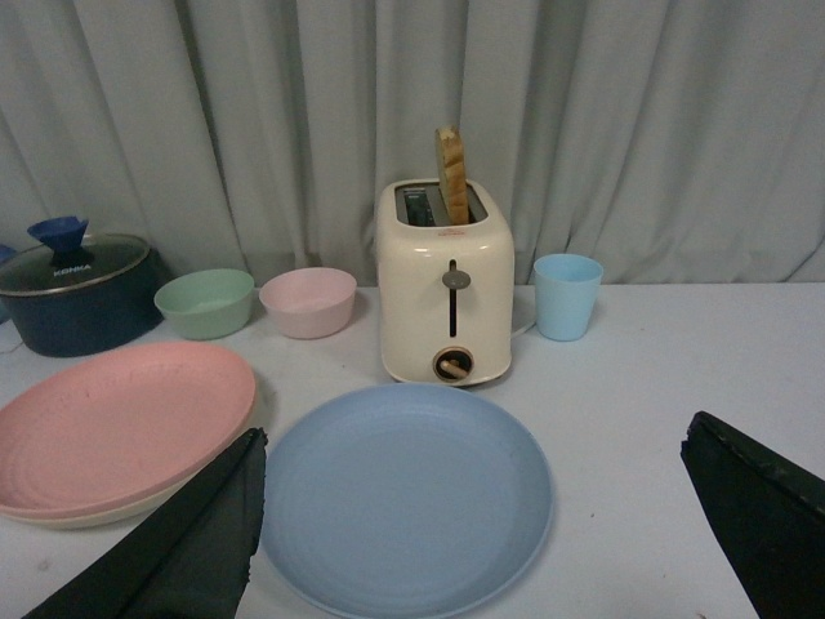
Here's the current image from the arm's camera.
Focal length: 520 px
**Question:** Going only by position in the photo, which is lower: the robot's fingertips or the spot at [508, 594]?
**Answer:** the spot at [508, 594]

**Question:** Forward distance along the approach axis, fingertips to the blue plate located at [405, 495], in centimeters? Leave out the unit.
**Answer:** 20

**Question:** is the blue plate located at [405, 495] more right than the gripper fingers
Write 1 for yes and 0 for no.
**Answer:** 0

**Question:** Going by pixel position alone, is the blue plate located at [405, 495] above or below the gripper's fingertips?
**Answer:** below

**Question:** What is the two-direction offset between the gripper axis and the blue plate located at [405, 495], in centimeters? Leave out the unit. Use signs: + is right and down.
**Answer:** -1, 26

